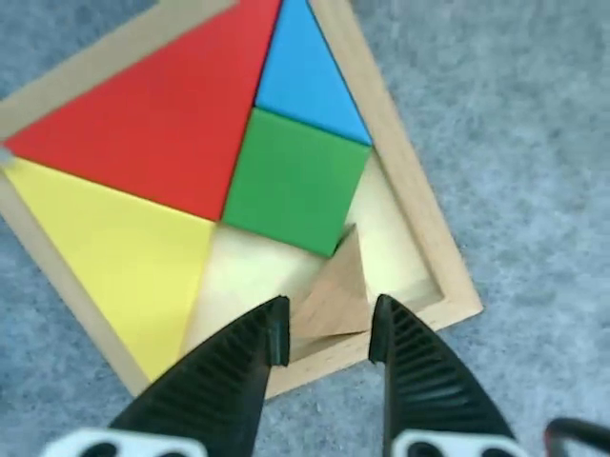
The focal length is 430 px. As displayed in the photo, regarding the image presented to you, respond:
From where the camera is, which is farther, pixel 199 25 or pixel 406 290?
pixel 406 290

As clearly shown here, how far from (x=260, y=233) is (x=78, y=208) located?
56 mm

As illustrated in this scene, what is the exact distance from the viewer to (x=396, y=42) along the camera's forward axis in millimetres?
122

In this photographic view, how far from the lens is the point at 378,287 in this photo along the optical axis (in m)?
0.139

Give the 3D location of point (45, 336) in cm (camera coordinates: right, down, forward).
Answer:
(-9.8, 3.9, 15.7)

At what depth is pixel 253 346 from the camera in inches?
4.01

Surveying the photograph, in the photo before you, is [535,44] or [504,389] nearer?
[535,44]

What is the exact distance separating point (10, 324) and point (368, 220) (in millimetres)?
134

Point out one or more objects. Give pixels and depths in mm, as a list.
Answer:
- red triangle (161,125): 122 mm

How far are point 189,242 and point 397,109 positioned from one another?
2.94 inches

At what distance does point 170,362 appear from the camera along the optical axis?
14.6cm

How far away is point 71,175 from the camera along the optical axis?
0.418 feet

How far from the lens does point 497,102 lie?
12.6 cm

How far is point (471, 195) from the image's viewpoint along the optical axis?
13.3 cm

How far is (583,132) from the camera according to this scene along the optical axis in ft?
0.418

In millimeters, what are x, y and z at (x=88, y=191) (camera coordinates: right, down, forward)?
(-68, -11, 129)

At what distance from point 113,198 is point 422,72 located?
9.8cm
